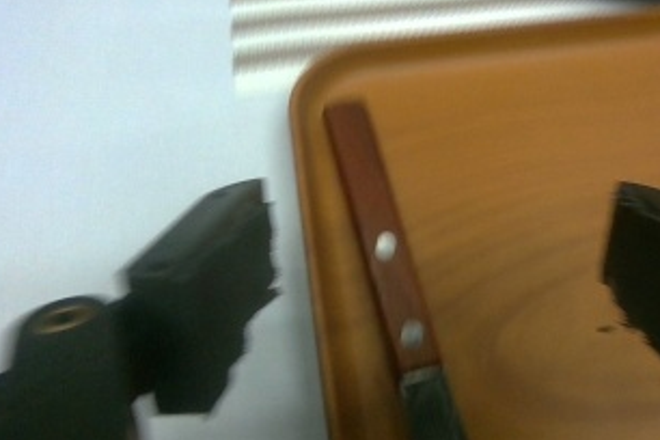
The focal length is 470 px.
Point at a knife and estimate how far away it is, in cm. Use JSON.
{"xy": [434, 419], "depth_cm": 11.4}
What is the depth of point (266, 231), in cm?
9.1
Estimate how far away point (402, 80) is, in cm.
18.8
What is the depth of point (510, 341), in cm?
13.6
